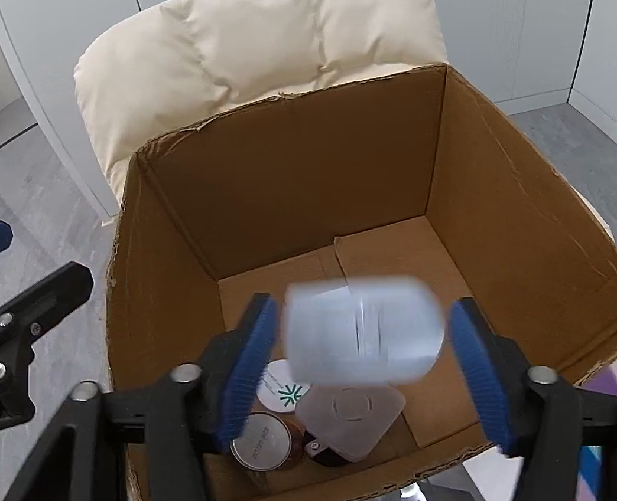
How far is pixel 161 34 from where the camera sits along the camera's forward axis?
37.4 centimetres

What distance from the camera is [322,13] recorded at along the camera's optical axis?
1.359ft

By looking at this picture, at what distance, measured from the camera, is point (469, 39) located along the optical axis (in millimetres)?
906

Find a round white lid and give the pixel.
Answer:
[288, 389]

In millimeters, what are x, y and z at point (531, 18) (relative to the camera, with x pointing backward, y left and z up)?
(-857, -722, 765)

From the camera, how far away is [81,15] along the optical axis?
0.610 metres

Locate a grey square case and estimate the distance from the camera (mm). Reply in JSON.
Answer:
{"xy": [353, 413], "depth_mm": 301}

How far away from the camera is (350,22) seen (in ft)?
1.355

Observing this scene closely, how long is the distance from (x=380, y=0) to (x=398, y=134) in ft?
0.735

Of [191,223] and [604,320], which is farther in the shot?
[191,223]

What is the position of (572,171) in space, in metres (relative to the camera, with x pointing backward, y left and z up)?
(-0.972, -0.884, 0.249)

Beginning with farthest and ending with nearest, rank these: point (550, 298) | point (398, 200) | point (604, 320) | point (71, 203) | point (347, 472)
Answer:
1. point (71, 203)
2. point (398, 200)
3. point (347, 472)
4. point (550, 298)
5. point (604, 320)

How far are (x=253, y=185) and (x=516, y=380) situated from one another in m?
0.301

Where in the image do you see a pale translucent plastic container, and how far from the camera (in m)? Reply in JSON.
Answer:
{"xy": [365, 333], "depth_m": 0.111}

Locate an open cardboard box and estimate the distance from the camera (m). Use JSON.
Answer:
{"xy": [536, 192], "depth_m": 0.225}

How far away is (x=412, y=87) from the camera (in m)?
0.292

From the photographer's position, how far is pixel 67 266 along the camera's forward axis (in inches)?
5.02

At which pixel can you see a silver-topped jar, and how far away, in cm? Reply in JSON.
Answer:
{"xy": [262, 439], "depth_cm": 27.9}

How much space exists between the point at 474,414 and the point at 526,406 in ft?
0.962

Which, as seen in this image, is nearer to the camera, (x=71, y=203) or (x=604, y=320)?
(x=604, y=320)

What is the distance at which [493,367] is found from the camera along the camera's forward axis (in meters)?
0.077

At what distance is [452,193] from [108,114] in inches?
16.29
